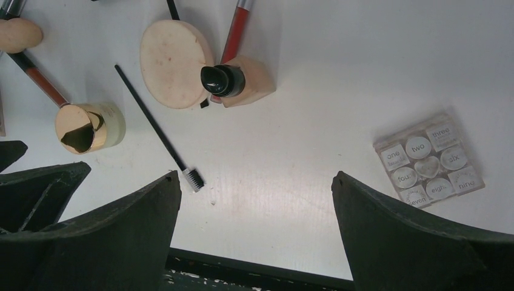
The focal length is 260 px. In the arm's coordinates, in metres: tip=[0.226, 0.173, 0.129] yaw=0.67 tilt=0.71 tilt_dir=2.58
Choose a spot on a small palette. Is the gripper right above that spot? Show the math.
Small palette: pixel (433, 174)
Spot straight below the gripper: (290, 135)
Error right in the picture: about 0.128 m
Error up in the picture: about -0.025 m
Picture right, in the arm's axes = (cos(yaw), sin(yaw)) = (cos(0.67), sin(0.67)) = (0.784, 0.621)
Picture up, in the arm's axes = (-sin(yaw), cos(yaw)) = (-0.621, 0.784)
Move = error right * picture right + error up * picture up = 0.128 * (0.784, 0.621) + (-0.025) * (-0.621, 0.784) = (0.116, 0.060) m
New position = tip + move = (0.226, 0.173) + (0.116, 0.060) = (0.342, 0.233) m
Length of the move = sqrt(0.116^2 + 0.060^2) = 0.131 m
Lined up (within 0.02 m)? 0.131 >= 0.02, so no
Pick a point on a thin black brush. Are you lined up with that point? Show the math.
Thin black brush: pixel (193, 178)
Spot straight below the gripper: (290, 135)
Error right in the picture: about -0.112 m
Error up in the picture: about -0.056 m
Picture right, in the arm's axes = (cos(yaw), sin(yaw)) = (cos(0.67), sin(0.67)) = (0.784, 0.621)
Picture up, in the arm's axes = (-sin(yaw), cos(yaw)) = (-0.621, 0.784)
Move = error right * picture right + error up * picture up = -0.112 * (0.784, 0.621) + (-0.056) * (-0.621, 0.784) = (-0.053, -0.113) m
New position = tip + move = (0.226, 0.173) + (-0.053, -0.113) = (0.173, 0.060) m
Length of the move = sqrt((-0.053)^2 + (-0.113)^2) = 0.125 m
Lined up (within 0.02 m)? 0.125 >= 0.02, so no
